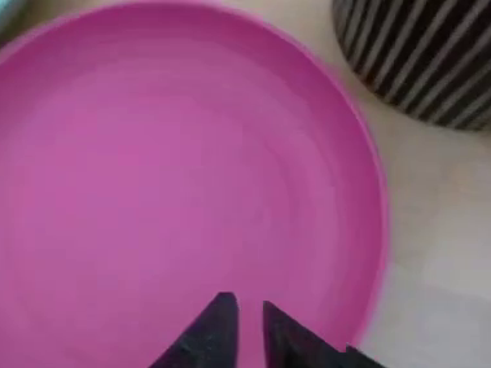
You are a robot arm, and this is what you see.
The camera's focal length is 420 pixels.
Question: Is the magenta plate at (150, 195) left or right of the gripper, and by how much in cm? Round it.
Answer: left: 3 centimetres

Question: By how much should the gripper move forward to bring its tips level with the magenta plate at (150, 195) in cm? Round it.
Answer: approximately 9 centimetres

